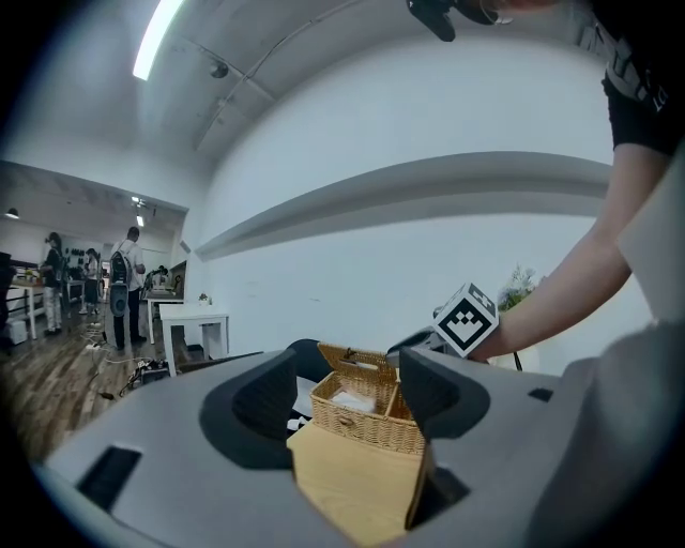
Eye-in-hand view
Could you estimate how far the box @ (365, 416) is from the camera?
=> It's roughly 240 millimeters from the lens.
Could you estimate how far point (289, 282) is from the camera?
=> It's roughly 918 millimeters from the lens.
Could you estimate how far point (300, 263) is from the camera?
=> It's roughly 888 millimeters from the lens.
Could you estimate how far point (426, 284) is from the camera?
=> It's roughly 569 millimeters from the lens.
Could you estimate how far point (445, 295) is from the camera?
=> It's roughly 531 millimeters from the lens.
